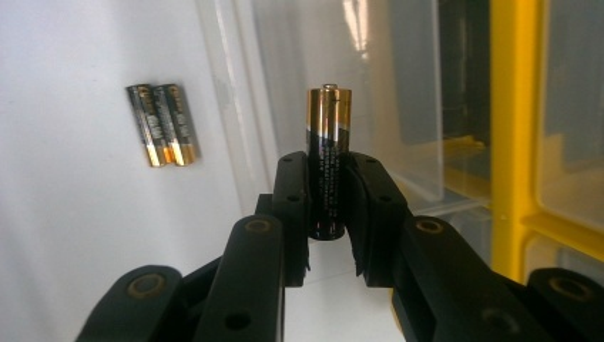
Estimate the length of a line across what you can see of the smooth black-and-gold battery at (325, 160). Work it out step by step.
Real size: about 1.2 cm
Edges: (308, 160), (344, 162)
Apparent size = sqrt((344 - 308)^2 + (162 - 160)^2) = 36 px
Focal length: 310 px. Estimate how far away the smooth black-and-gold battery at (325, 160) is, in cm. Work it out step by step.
Distance from the camera = focal length * real size / apparent size = 310 * 1.2 / 36 = 10.3 cm
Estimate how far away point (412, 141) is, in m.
0.211
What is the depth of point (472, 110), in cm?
20.1
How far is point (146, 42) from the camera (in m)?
0.182
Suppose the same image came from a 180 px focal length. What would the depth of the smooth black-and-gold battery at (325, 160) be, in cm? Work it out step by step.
Distance from the camera = focal length * real size / apparent size = 180 * 1.2 / 36 = 6.0 cm
